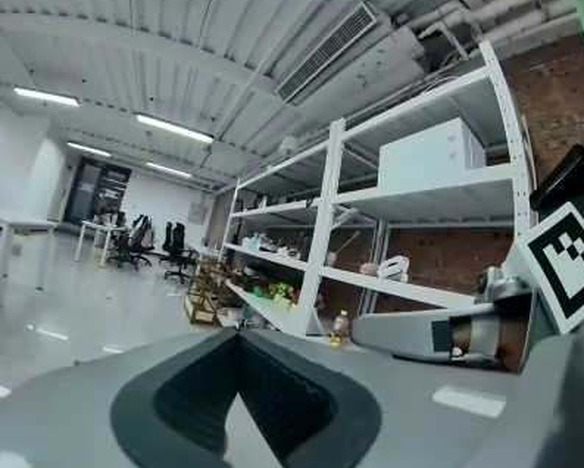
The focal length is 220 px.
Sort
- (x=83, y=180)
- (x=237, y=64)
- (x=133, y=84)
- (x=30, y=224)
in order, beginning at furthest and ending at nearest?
(x=83, y=180)
(x=133, y=84)
(x=237, y=64)
(x=30, y=224)

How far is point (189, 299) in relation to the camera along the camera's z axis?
2.679m

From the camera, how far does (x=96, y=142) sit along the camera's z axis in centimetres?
367.2

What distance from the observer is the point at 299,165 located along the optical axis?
1.980 metres

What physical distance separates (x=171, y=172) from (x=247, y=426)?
17.484 ft

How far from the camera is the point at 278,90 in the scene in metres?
2.073

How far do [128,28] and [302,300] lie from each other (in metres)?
2.907

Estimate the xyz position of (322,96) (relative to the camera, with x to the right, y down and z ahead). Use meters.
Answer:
(0.347, -1.302, 1.944)

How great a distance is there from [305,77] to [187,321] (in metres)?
2.861

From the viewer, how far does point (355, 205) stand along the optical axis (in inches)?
52.28

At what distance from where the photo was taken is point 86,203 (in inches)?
150.23

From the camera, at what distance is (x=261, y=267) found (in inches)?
113.68

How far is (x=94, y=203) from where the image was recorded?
393.8 cm

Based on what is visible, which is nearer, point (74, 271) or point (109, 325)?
point (109, 325)

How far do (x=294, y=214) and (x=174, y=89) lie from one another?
8.029ft

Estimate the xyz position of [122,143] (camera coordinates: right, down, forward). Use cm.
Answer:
(-396.9, -220.8, 403.5)

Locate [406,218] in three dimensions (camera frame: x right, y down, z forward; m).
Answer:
(0.759, -0.094, 1.447)

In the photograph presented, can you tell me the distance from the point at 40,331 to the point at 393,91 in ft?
11.329

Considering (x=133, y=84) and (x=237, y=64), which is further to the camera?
(x=133, y=84)

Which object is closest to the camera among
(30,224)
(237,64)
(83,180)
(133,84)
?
(30,224)

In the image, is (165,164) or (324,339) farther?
(165,164)

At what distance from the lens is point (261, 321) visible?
7.468 feet

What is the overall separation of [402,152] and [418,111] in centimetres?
23.6
